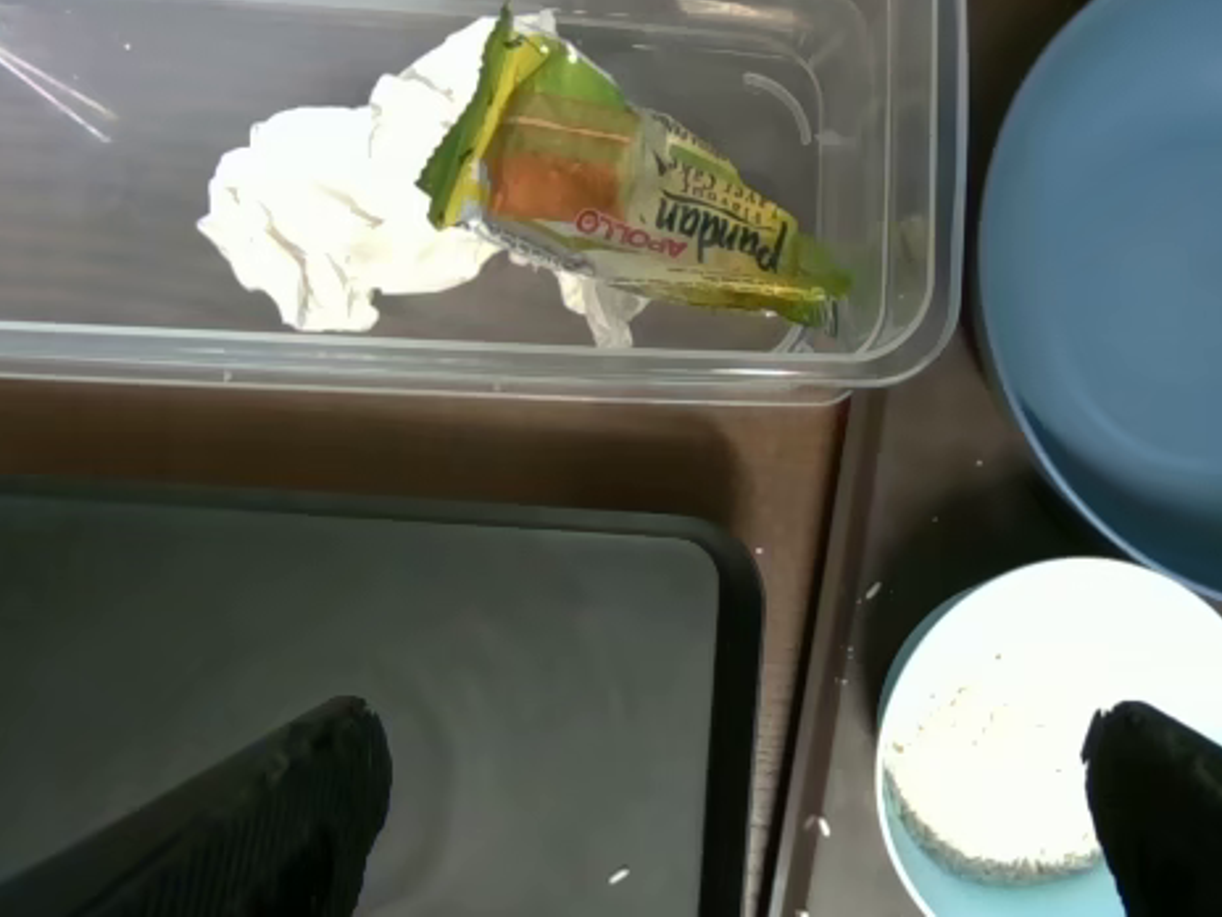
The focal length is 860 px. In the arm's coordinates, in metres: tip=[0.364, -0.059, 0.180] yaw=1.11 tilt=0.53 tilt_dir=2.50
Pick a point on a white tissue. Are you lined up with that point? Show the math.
White tissue: pixel (327, 241)
Going straight down, the gripper lands at: (672, 582)
Offset right in the image ≈ -0.102 m
Offset up in the image ≈ 0.101 m
Image right, in the arm's axes = (cos(yaw), sin(yaw)) = (cos(1.11), sin(1.11)) = (0.445, 0.896)
Image up, in the arm's axes = (-sin(yaw), cos(yaw)) = (-0.896, 0.445)
Move = offset right × image right + offset up × image up = -0.102 × (0.445, 0.896) + 0.101 × (-0.896, 0.445) = (-0.136, -0.046) m
Goal = tip + move = (0.364, -0.059) + (-0.136, -0.046) = (0.228, -0.105) m
Length of the move = √((-0.136)² + (-0.046)²) = 0.144 m
Lined up (within 0.02 m)? 0.144 ≥ 0.02, so no
